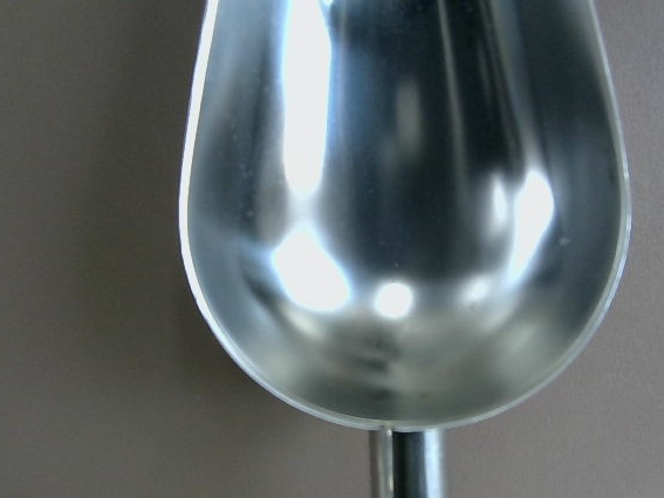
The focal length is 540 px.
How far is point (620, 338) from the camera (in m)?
0.16
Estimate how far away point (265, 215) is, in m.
0.14
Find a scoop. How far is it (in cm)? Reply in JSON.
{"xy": [404, 196], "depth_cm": 14.8}
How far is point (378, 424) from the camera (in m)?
0.12
